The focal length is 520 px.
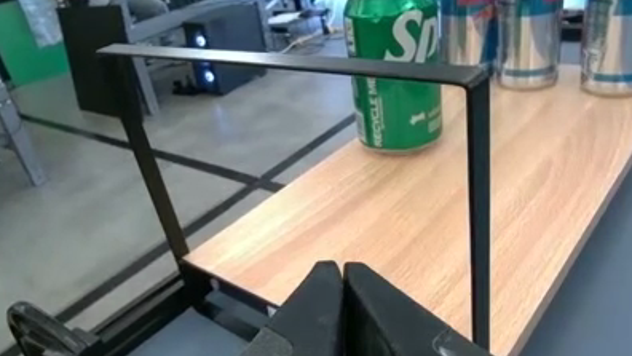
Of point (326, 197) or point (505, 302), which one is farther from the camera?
point (326, 197)

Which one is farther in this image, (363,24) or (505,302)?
(363,24)

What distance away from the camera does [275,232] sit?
1.060 feet

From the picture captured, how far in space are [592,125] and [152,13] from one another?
3.255 metres

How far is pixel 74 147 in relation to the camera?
2959mm

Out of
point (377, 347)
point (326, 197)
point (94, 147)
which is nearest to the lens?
point (377, 347)

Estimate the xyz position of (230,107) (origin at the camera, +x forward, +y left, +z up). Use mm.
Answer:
(3047, 506, 411)

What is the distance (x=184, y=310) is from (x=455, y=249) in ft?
0.622

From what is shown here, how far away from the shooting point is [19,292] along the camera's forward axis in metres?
1.803

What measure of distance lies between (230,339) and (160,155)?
2453 mm

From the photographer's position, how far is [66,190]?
2.491m

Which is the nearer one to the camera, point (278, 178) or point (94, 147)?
point (278, 178)

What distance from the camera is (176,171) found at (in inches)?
95.50

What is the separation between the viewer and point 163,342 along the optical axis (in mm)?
330

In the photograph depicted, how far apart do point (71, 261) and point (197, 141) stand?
972 millimetres

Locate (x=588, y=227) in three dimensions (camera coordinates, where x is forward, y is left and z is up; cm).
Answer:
(29.1, -15.0, -2.8)

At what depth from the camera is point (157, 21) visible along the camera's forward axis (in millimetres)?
3112

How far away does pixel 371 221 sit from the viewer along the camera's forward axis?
12.47 inches

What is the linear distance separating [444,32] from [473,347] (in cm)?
46.0

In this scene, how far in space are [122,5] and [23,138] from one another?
38.47 inches

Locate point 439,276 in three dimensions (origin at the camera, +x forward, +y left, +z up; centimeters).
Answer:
(26.0, -6.2, -5.0)

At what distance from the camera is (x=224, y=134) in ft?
8.906

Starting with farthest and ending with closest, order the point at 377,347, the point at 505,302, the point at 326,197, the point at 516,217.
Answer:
the point at 326,197
the point at 516,217
the point at 505,302
the point at 377,347
